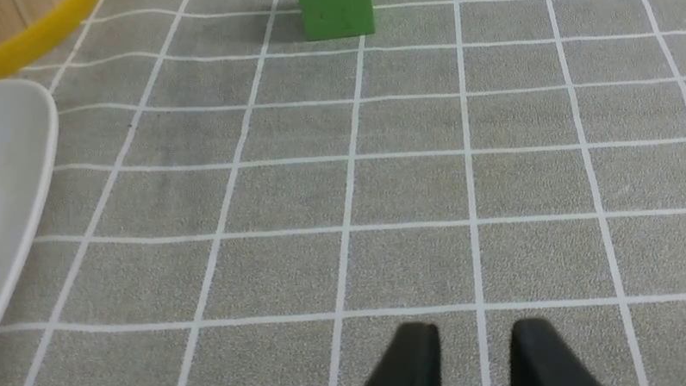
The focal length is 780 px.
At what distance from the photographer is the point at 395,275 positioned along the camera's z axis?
27.0 centimetres

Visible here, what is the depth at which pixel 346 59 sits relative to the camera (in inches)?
14.45

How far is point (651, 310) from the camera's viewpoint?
0.244m

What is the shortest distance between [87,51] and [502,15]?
20.2 centimetres

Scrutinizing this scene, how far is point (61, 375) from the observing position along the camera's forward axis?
0.260 metres

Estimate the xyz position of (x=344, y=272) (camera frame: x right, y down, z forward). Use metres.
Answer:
(0.001, 0.028, 0.274)

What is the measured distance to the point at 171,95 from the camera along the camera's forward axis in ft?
1.187

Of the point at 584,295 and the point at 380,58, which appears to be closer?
the point at 584,295

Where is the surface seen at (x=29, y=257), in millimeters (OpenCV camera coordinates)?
(-111, 23, 298)

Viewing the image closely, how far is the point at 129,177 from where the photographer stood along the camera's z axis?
0.324 metres

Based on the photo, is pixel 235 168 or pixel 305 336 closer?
pixel 305 336

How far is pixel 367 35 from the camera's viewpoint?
1.245ft

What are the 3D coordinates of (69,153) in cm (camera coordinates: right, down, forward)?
(-11.1, -1.6, 34.0)

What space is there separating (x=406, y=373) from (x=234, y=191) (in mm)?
221

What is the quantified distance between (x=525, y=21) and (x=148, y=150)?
18.4 centimetres

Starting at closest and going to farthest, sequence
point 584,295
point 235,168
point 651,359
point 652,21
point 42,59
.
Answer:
point 651,359 < point 584,295 < point 235,168 < point 652,21 < point 42,59

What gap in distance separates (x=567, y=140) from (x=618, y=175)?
2.8 cm

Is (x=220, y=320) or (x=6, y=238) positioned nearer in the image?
(x=220, y=320)

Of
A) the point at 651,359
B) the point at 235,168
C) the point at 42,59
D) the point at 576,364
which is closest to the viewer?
the point at 576,364

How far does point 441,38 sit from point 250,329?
17.8 cm

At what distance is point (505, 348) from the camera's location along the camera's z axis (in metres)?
0.242

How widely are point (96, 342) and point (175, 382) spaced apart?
3.3 centimetres

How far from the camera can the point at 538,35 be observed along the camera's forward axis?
1.189 ft
